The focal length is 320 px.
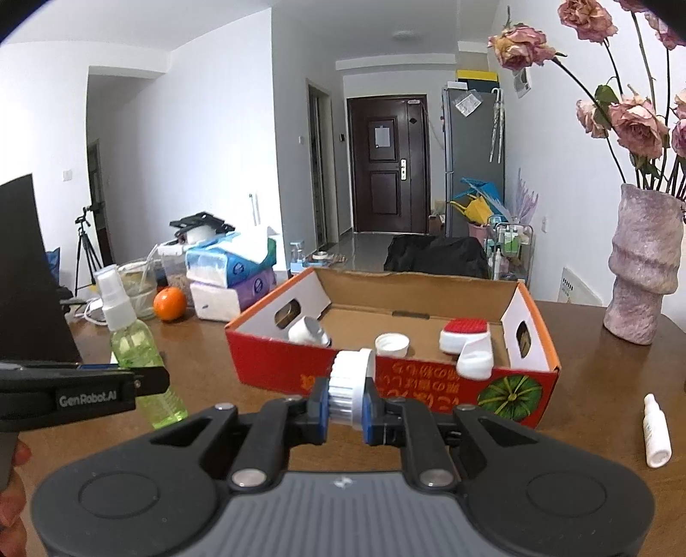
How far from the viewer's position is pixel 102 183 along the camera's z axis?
3166 millimetres

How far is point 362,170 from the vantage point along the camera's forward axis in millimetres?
4449

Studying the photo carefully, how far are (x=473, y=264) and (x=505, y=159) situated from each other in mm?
1721

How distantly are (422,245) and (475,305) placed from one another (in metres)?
1.124

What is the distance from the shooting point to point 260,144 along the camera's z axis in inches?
98.51

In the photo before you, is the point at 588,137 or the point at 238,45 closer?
the point at 588,137

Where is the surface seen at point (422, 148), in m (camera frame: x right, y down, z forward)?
(1.112, -2.325, 4.087)

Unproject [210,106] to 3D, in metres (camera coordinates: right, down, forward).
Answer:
(-1.299, -1.966, 2.423)

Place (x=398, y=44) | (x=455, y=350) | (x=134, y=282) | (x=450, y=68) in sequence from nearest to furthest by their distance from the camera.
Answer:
(x=455, y=350), (x=134, y=282), (x=398, y=44), (x=450, y=68)

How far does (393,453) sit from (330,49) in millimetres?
4594

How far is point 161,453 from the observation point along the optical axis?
0.057 metres

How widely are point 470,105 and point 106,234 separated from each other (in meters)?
4.727

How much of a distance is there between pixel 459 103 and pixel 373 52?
2.009 m

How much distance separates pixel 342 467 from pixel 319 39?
4.258 m

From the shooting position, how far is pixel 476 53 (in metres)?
2.442

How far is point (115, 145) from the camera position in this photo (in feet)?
9.413

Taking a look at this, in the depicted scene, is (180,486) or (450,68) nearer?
(180,486)

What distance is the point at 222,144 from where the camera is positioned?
2571 mm

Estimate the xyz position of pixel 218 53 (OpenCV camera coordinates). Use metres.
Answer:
(-1.227, -2.493, 2.160)

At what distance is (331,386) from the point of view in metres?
0.122

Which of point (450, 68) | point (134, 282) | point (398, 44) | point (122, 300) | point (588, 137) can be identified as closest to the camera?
point (122, 300)

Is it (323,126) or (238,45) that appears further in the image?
(323,126)

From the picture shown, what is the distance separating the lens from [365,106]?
13.142 feet
